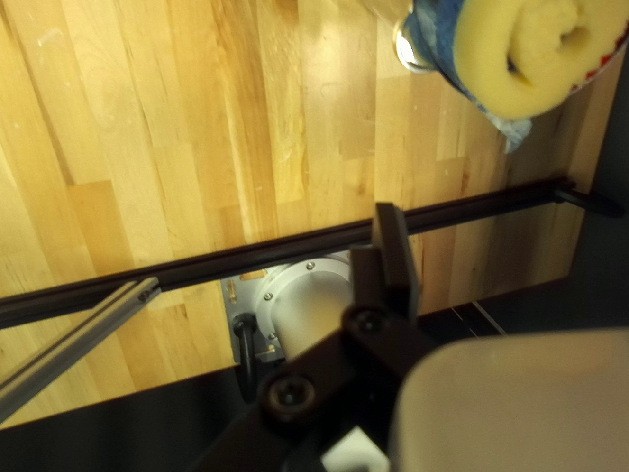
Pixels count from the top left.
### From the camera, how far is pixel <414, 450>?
0.066 meters

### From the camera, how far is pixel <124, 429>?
0.773 meters

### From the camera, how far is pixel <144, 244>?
0.478 meters

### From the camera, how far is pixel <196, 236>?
0.490 meters

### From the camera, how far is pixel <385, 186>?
0.528 meters

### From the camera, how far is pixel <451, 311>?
0.923 meters

